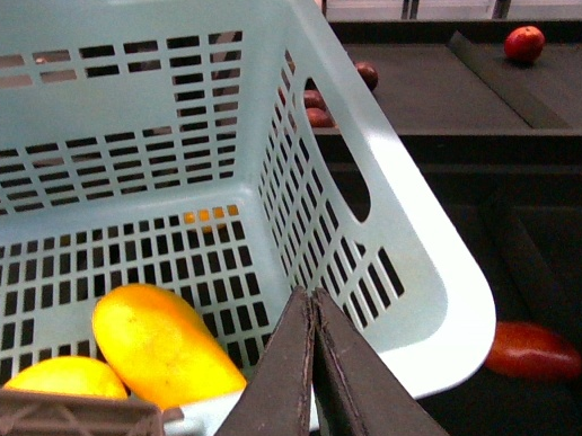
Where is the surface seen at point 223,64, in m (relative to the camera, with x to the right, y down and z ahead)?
(-0.052, -0.118, 0.340)

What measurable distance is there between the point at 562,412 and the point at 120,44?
0.58m

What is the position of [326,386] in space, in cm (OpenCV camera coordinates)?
(0.6, 3.1, 8.3)

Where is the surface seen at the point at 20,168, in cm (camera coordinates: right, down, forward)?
(-22.2, -4.1, 35.7)

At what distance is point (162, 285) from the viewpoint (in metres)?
0.37

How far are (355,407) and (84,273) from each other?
1.179 ft

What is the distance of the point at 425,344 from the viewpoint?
161 mm

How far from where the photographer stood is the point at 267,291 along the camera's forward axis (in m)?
0.38

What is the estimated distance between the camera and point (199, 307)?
1.197ft

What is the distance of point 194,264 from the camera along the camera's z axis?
1.297 feet

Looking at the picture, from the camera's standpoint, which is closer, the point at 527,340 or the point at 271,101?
the point at 271,101

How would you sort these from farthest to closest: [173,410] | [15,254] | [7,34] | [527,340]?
[527,340], [15,254], [7,34], [173,410]

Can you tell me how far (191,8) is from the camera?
30.2cm

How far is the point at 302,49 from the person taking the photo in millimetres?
288

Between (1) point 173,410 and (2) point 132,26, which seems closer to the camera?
(1) point 173,410

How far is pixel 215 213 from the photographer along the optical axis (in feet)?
1.40

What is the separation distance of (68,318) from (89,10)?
0.755 ft

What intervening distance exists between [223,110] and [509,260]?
0.52 meters

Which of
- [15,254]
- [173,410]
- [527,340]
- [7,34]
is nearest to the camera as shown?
[173,410]

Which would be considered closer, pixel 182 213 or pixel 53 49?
pixel 53 49

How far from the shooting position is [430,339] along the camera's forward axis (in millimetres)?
163

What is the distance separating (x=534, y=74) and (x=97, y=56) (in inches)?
48.58

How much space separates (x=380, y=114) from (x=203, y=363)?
185mm
